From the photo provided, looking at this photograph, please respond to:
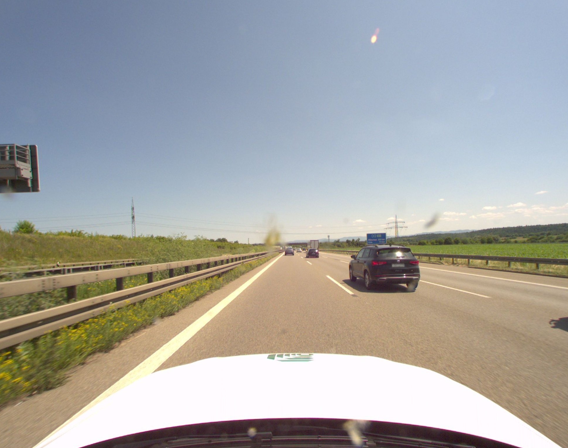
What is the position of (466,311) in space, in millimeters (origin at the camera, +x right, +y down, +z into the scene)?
(4237, 1995, 6388)

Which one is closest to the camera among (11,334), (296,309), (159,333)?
(11,334)

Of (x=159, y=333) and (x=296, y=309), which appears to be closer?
(x=159, y=333)

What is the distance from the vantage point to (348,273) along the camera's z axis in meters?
16.0

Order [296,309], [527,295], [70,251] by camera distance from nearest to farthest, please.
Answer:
1. [296,309]
2. [527,295]
3. [70,251]

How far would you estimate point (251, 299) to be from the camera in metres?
8.29

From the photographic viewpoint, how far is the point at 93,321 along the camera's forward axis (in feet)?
14.0

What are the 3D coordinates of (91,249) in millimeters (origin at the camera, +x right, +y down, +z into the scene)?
(-29337, 3886, 43489)

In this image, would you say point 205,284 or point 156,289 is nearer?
point 156,289

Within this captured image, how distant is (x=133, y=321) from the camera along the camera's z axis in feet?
15.9

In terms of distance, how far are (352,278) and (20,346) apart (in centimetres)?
1247

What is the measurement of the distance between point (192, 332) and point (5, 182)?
2077cm

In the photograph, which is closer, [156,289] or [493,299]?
[156,289]

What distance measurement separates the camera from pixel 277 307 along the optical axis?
7.03 metres

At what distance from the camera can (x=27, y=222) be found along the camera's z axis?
4327cm

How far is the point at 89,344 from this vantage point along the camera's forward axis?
12.7 feet

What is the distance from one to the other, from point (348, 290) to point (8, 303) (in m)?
8.46

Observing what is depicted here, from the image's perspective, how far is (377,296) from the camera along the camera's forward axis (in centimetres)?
839

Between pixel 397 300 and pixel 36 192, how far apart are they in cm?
2177

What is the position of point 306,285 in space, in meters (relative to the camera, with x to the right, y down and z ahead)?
(0.94, 2.45, 11.22)

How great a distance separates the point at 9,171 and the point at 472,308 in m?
23.8

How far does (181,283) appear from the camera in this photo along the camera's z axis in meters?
8.32

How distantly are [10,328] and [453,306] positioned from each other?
833 centimetres
